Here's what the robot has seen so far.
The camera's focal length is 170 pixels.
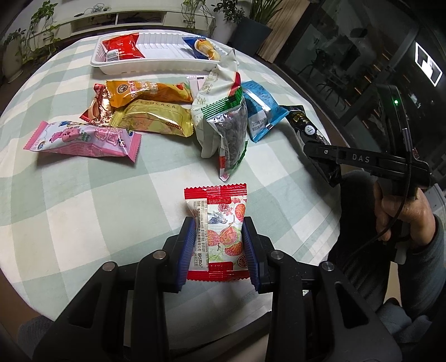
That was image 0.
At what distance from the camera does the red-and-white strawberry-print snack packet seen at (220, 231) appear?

around 0.113 m

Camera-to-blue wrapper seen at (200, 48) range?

around 0.327 m

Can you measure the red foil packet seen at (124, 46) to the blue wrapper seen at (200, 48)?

around 0.181 m

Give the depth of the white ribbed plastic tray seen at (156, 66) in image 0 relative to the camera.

around 0.260 m

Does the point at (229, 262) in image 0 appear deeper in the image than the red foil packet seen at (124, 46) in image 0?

no

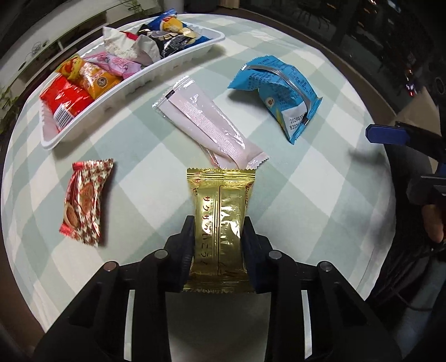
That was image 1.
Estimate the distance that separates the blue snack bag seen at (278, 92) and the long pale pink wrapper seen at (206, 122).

around 0.077 m

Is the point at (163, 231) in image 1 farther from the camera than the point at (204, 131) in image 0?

no

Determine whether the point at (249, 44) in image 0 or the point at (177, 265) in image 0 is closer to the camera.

the point at (177, 265) in image 0

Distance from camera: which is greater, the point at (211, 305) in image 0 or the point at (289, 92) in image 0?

the point at (289, 92) in image 0

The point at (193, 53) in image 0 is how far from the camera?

around 0.361 m

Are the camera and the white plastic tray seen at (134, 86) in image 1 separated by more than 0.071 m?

yes

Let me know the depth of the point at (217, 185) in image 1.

around 0.115 m

